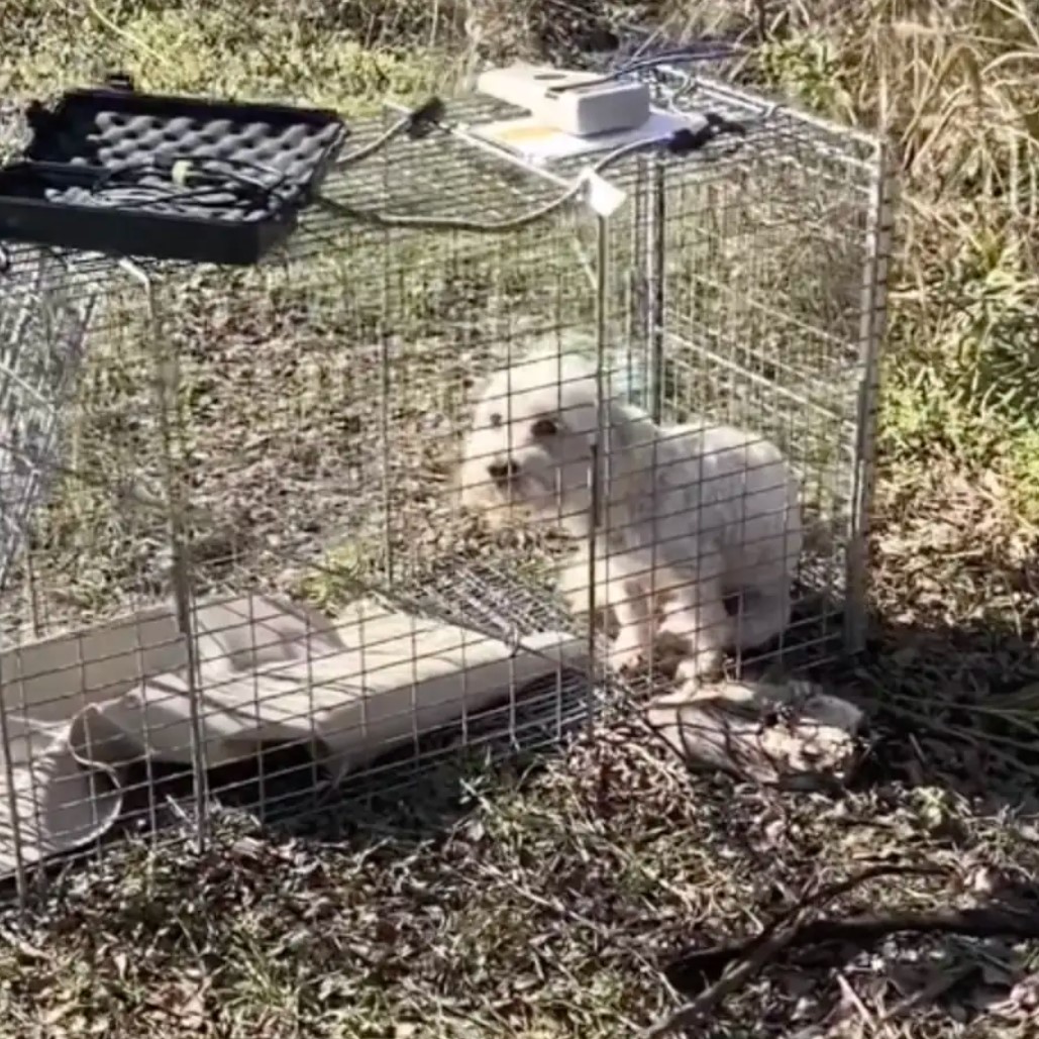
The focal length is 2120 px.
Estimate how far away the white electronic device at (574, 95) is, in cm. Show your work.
Edge pixels: (476, 87), (650, 112)
Real size ≈ 26.9 cm
Size in the image = √((650 − 476)² + (112 − 87)²) = 176 px
Depth = focal length × real size / size in the image = 2120 × 26.9 / 176 = 324.0 cm
